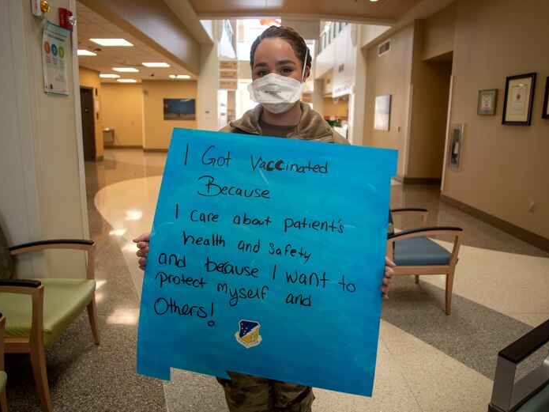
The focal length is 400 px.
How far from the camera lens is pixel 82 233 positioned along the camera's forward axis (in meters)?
3.02

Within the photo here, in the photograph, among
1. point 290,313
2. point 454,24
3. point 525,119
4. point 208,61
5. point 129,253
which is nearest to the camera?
point 290,313

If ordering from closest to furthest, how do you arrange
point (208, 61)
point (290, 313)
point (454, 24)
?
point (290, 313), point (454, 24), point (208, 61)

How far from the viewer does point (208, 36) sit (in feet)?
36.0

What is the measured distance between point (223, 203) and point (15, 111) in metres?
1.87

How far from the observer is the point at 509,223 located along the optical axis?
17.1 ft

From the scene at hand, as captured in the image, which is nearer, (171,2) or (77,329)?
(77,329)

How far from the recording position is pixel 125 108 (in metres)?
17.3

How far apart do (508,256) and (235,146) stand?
164 inches

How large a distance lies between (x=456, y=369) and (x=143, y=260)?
6.40 feet

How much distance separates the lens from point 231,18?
851 centimetres

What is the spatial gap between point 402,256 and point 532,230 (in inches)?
110

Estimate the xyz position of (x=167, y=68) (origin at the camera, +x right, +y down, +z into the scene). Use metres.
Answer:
(-3.16, -4.06, 11.68)

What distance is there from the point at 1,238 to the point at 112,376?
1.02 metres

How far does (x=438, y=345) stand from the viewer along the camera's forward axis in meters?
2.50

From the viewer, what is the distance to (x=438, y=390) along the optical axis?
2.06 meters

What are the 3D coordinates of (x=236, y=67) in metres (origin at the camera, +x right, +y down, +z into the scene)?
(-1.20, -4.38, 12.54)

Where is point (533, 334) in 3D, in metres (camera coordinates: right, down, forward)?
(0.90, 0.45, 1.40)

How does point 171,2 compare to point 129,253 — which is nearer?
point 129,253

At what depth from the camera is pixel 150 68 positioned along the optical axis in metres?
11.7

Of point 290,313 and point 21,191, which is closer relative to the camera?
point 290,313

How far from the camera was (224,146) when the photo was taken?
3.57ft

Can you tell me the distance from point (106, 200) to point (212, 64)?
7082mm
